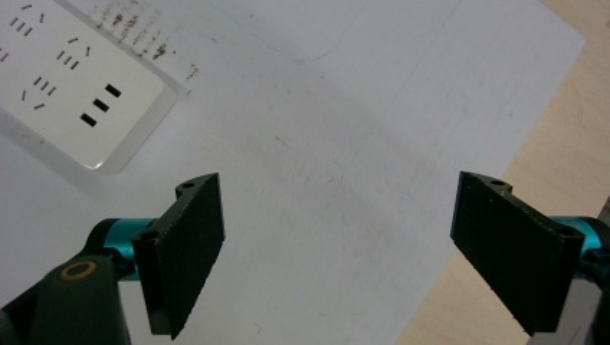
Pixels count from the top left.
Q1. Now find how far the strip at (64, 79) is from the spot at (386, 299). Give it in mm.
A1. 309 mm.

Q2. How far back from the lens is the strip at (64, 79) in mm?
A2. 230 mm.

Q3. From this vantage point, how far off is the spot at (215, 132) in mm?
A3. 267 mm.

Q4. What's the length of the vector from the spot at (312, 286) to the spot at (353, 316) in mm?
A4. 43 mm.

